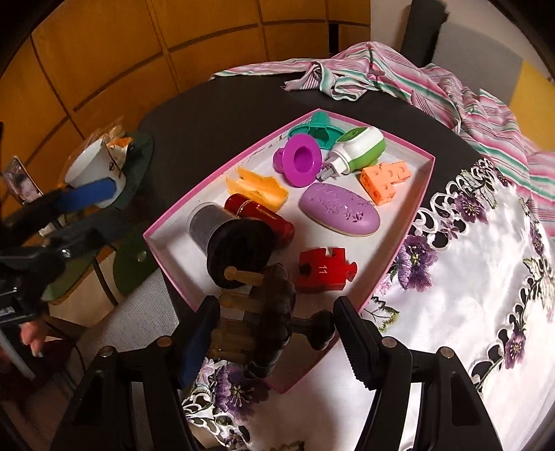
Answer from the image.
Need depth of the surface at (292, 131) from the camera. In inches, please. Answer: Roughly 10.0 inches.
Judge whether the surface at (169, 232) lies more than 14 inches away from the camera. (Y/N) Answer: N
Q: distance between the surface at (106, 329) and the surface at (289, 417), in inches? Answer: Estimated: 11.7 inches.
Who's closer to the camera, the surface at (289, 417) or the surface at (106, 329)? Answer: The surface at (289, 417), by the look of it.
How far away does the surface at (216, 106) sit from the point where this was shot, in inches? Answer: I'd say 15.5 inches.
